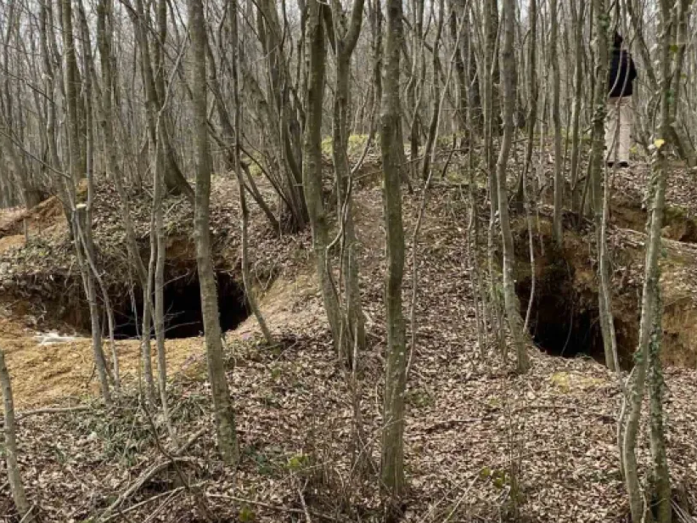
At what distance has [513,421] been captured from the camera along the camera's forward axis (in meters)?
5.60

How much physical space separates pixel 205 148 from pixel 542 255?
577cm

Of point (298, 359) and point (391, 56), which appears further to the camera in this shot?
point (298, 359)

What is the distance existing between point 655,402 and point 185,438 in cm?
350

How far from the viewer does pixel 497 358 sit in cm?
689

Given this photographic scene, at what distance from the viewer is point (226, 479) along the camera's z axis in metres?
4.83

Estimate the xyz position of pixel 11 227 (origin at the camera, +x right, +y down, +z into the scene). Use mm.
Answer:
(-5601, -557, 10807)

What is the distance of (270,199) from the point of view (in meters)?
10.5

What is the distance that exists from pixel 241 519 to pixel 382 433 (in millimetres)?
1153

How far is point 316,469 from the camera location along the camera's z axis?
457 centimetres

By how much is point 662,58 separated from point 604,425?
3156 millimetres

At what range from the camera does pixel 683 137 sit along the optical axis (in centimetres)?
1411

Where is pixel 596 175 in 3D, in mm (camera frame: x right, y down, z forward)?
(2297, -798, 5888)

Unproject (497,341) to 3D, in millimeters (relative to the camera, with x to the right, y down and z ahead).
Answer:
(1628, 874, 6944)

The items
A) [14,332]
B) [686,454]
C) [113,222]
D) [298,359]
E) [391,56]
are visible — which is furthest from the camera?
[113,222]

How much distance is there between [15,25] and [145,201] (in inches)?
261

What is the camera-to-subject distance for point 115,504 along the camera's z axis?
446 centimetres

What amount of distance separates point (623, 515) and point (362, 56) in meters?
16.5

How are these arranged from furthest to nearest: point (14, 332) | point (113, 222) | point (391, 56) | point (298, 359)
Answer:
point (113, 222)
point (14, 332)
point (298, 359)
point (391, 56)

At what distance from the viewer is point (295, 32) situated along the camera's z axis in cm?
1581

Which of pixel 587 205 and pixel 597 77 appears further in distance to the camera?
pixel 587 205

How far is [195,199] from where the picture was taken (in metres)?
4.56

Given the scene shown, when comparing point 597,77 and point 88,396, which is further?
point 88,396
